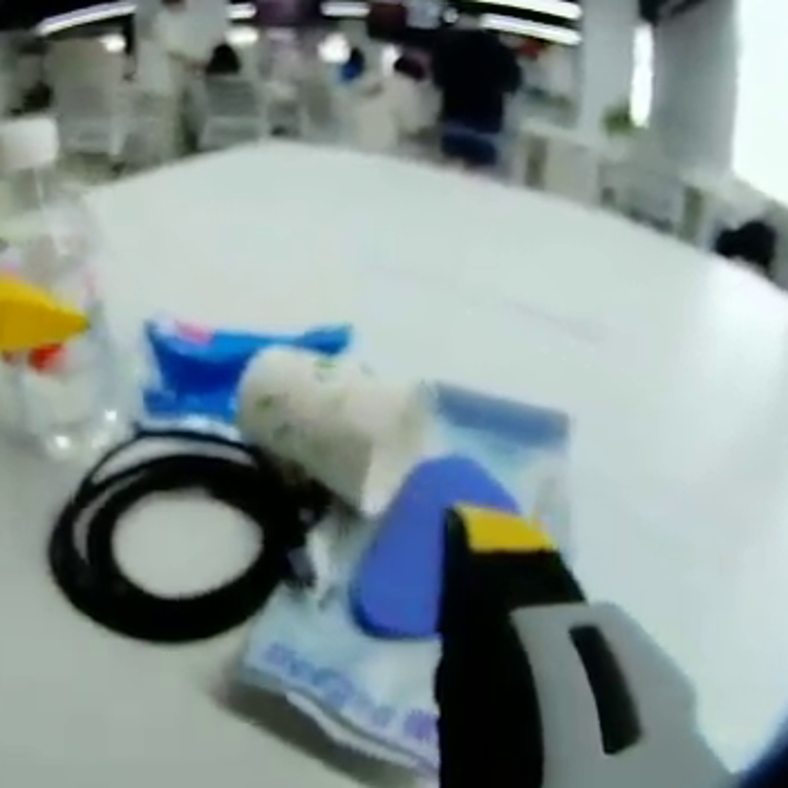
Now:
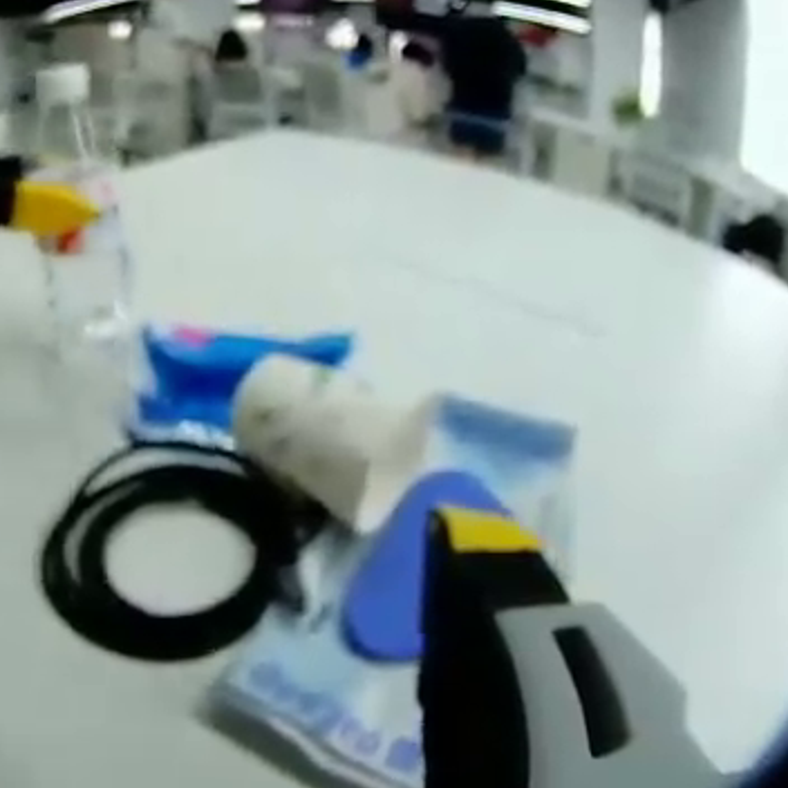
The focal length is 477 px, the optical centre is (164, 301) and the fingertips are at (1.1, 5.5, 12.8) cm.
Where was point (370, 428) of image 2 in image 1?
[373, 409]
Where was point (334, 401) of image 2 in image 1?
[335, 389]
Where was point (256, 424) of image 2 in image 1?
[259, 410]
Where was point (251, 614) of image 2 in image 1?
[261, 593]
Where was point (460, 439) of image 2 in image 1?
[457, 426]
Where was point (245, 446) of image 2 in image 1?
[248, 432]
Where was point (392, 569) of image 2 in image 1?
[401, 552]
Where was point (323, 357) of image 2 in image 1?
[322, 347]
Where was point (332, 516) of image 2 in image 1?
[337, 498]
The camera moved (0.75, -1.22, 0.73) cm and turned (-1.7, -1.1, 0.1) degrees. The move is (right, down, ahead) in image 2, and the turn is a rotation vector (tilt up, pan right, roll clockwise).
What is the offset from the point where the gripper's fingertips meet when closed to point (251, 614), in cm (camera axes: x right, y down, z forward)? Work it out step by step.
Match in image 1: (261, 593)
Lens distortion: too large to triangulate
Estimated depth ≈ 16.0 cm
Right of the camera ≈ 3.5 cm
Down from the camera ≈ 12.6 cm
From the fingertips = (right, down, depth) − fingertips = (3.5, 12.6, 16.0) − (1.1, 5.5, 12.8) = (2.4, 7.1, 3.2) cm
Is that point where the fingertips would close? no
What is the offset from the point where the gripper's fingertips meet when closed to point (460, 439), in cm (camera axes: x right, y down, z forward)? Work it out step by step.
Match in image 1: (457, 426)
Lens distortion: too large to triangulate
Estimated depth ≈ 22.3 cm
Right of the camera ≈ 16.6 cm
Down from the camera ≈ 7.8 cm
From the fingertips = (right, down, depth) − fingertips = (16.6, 7.8, 22.3) − (1.1, 5.5, 12.8) = (15.5, 2.3, 9.5) cm
Is that point where the fingertips would close? no
